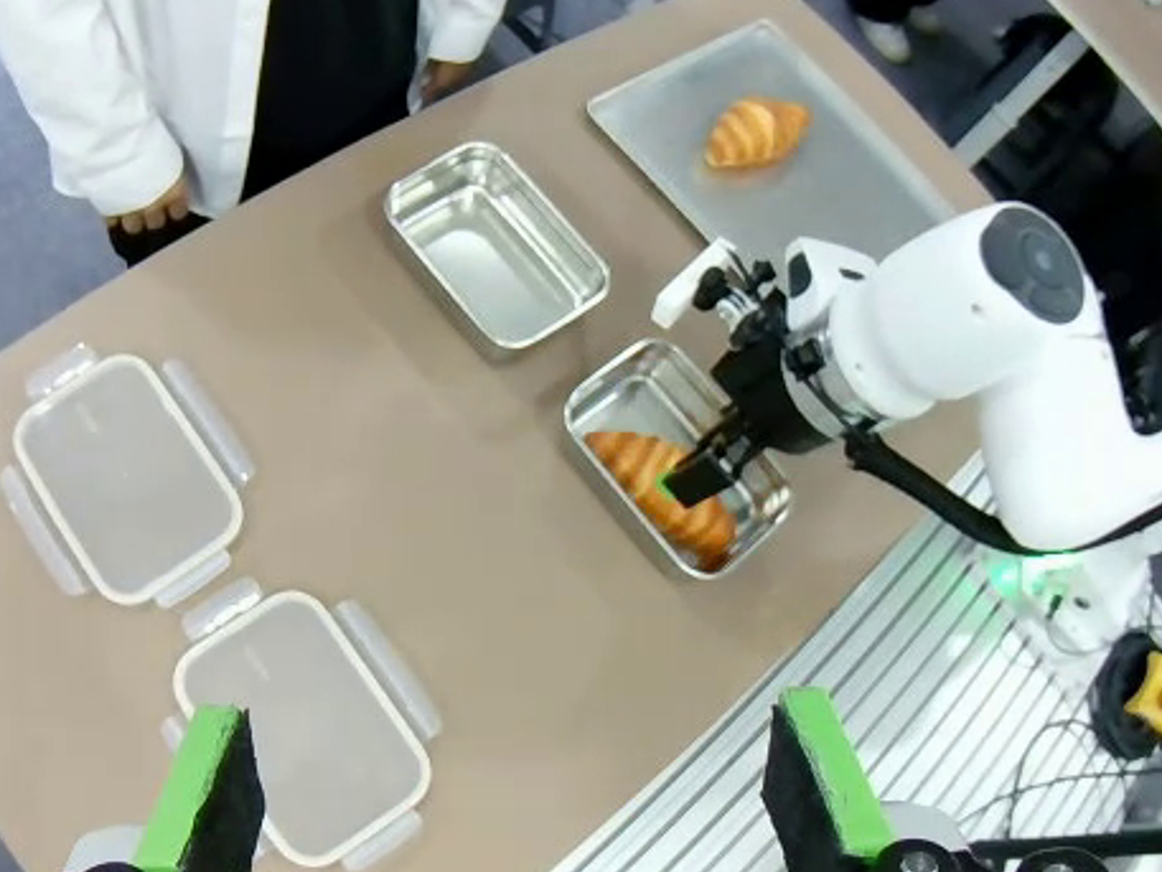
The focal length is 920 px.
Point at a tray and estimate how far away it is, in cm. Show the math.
Pixel: (489, 242)
Endpoints: (426, 165), (558, 326)
Span in the image = √((558 - 426)² + (326 - 165)²) = 208 px
Physical span ≈ 18.3 cm
Depth = focal length · physical span / span in the image = 920 · 18.3 / 208 = 80.9 cm
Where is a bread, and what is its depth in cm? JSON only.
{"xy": [758, 133], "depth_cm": 86.8}
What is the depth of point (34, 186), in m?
1.699
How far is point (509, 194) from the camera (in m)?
0.800
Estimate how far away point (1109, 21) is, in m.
1.446
